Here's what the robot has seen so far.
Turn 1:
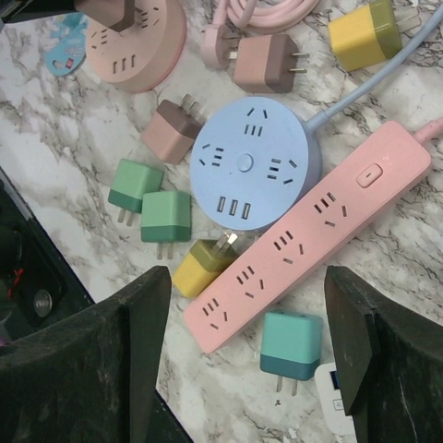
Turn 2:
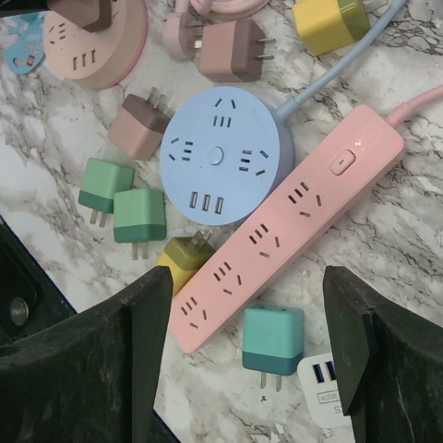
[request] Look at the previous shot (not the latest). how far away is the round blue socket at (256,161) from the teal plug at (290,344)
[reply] around 0.142 m
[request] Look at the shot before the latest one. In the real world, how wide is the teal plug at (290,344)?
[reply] around 0.046 m
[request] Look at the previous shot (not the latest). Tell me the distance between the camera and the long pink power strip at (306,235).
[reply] around 0.294 m
